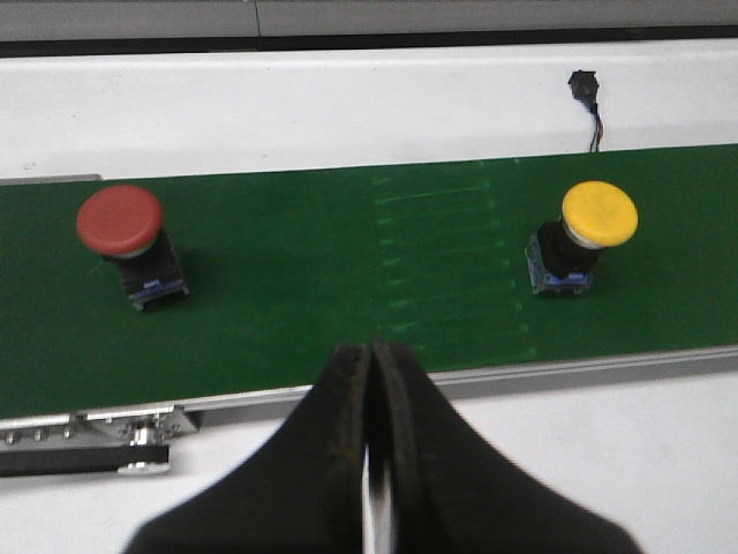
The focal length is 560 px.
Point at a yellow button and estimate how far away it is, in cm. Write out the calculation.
Pixel: (601, 214)
Edges: (564, 199), (636, 226)
Span in pixels = sqrt((636 - 564)^2 + (226 - 199)^2) = 77 px
Real span: about 3.7 cm
Distance = focal length * real span / span in pixels = 560 * 3.7 / 77 = 26.9 cm
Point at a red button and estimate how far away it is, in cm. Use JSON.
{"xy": [121, 218], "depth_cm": 26.8}
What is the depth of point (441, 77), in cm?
51.6
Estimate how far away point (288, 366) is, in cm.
31.8
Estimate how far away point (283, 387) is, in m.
0.313
